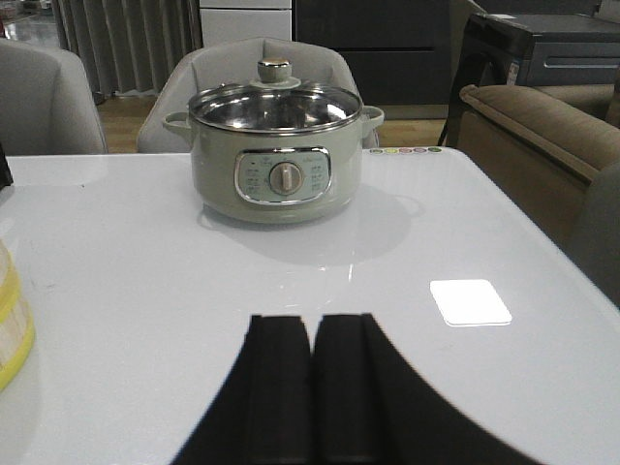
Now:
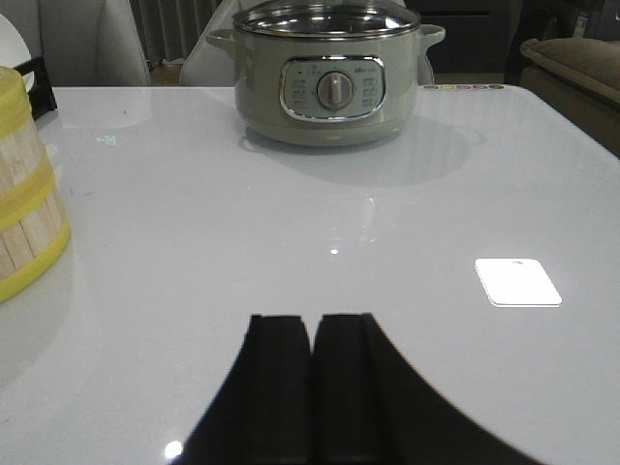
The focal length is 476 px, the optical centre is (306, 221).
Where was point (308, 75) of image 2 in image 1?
[261, 165]
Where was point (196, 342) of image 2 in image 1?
[162, 452]
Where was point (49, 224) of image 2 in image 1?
[15, 333]
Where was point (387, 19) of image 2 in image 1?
[333, 105]
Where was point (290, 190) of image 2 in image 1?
[247, 273]
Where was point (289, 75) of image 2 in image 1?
[242, 165]
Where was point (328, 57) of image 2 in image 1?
[279, 150]
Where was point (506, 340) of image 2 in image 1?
hidden
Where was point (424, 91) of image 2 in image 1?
[370, 155]
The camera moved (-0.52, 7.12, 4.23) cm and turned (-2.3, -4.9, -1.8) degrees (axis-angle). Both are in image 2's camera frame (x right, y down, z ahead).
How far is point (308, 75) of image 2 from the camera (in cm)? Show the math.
Match in image 1: (261, 165)
Lens distortion: small
Without the rotation = (261, 165) rotated by (2.3, 4.9, 1.8) degrees = (304, 145)
Parallax in y = 145 - 75 = 70 px
Pixels from centre = 145 - 221 = -76 px
Depth = (focal length × move down - pixels from centre × move ahead) / parallax = (476 × 7.12 - (-76) × 4.23) / 70 = (3389.12 - (-321.48)) / 70 = 3710.6 / 70 = 53.0 cm
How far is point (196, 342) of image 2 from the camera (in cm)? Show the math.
Match in image 1: (162, 452)
Lens distortion: small
Without the rotation = (162, 452) rotated by (2.3, 4.9, 1.8) degrees = (201, 420)
Parallax in y = 420 - 342 = 78 px
Pixels from centre = 420 - 221 = 199 px
Depth = (focal length × move down - pixels from centre × move ahead) / parallax = (476 × 7.12 - 199 × 4.23) / 78 = (3389.12 - 841.77) / 78 = 2547.35 / 78 = 32.7 cm
